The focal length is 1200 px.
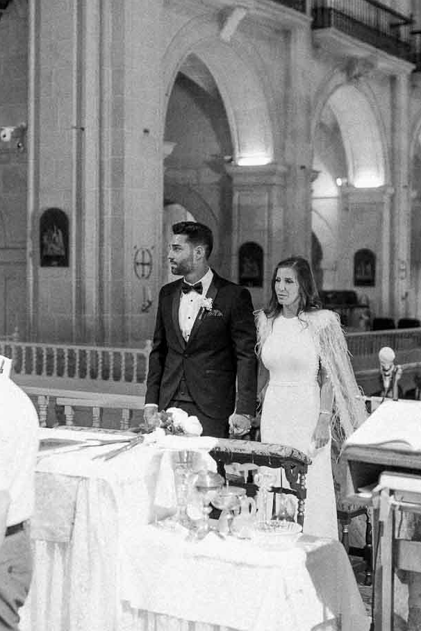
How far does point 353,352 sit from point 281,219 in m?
3.61

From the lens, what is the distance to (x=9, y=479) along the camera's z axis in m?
3.42

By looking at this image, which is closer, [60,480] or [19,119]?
[60,480]

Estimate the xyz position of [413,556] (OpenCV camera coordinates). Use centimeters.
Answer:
(70, 83, 423)

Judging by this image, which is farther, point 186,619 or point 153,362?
point 153,362

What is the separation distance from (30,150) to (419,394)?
224 inches

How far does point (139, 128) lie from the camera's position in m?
14.9

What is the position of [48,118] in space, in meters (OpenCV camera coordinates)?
(-2.03, -2.47, 14.86)

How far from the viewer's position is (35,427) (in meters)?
3.54

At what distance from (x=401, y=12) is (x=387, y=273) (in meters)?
5.00

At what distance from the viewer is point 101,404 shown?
804 centimetres

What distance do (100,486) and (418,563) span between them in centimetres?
114

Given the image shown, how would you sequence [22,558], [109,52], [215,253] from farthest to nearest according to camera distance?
[215,253]
[109,52]
[22,558]

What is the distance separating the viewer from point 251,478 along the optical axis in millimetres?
5007

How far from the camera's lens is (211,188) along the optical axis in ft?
65.6

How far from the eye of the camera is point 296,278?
19.1 ft

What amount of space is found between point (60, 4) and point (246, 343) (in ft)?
32.2

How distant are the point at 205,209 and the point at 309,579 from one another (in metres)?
16.2

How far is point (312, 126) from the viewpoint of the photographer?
762 inches

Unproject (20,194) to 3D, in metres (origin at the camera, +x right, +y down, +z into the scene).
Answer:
(-2.49, -1.59, 15.62)

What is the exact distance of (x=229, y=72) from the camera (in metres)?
18.1

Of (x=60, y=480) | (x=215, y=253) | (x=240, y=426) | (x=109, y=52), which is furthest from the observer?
(x=215, y=253)
